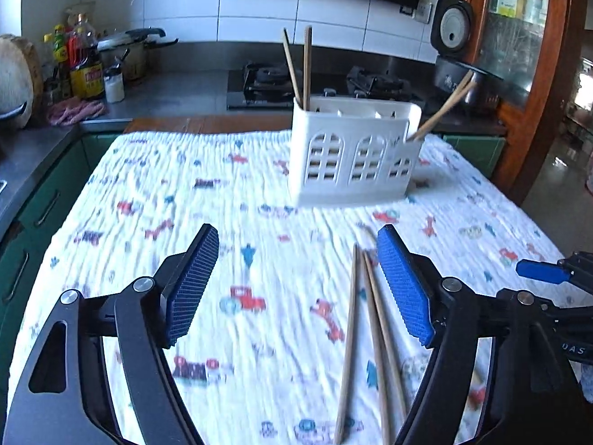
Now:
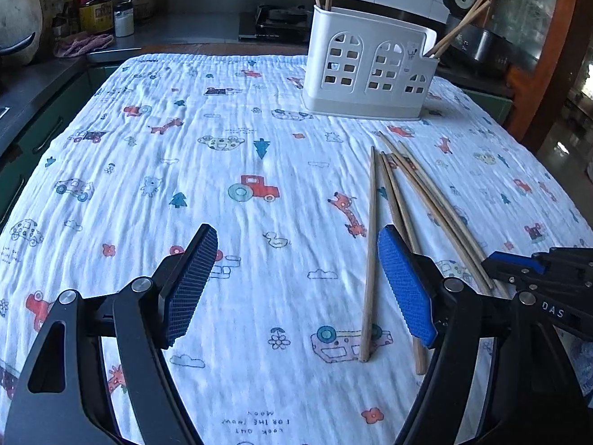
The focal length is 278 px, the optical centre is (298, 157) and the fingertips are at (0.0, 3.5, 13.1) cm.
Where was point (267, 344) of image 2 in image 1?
[259, 434]
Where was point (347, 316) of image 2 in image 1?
[325, 410]
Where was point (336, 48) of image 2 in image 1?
[317, 148]
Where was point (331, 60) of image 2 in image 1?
[312, 159]
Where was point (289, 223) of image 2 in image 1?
[275, 334]
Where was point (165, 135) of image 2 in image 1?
[158, 240]
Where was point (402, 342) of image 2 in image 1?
[371, 427]
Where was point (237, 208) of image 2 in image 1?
[228, 321]
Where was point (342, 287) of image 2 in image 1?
[321, 388]
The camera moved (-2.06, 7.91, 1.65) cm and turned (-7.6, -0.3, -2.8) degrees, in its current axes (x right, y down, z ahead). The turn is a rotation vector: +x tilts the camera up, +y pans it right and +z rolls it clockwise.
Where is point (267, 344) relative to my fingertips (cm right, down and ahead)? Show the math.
Same point in image 1: (259, 434)
Lens distortion: too large to triangulate
Depth by eye ~ 14.4 cm
Right of the camera ~ -1.9 cm
Down from the camera ~ 11.7 cm
From the fingertips = (right, down, depth) - fingertips = (-1.9, 11.7, 14.4) - (0.0, 3.5, 13.1) = (-1.9, 8.2, 1.3) cm
Is that point where the fingertips would close? no
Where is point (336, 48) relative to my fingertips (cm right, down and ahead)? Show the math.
Same point in image 1: (317, 148)
Lens distortion: too large to triangulate
Depth by eye ~ 32.8 cm
Right of the camera ~ 4.8 cm
Down from the camera ~ -13.6 cm
From the fingertips = (right, down, depth) - fingertips = (4.8, -13.6, 32.8) - (0.0, 3.5, 13.1) = (4.8, -17.1, 19.7) cm
Is that point where the fingertips would close? no
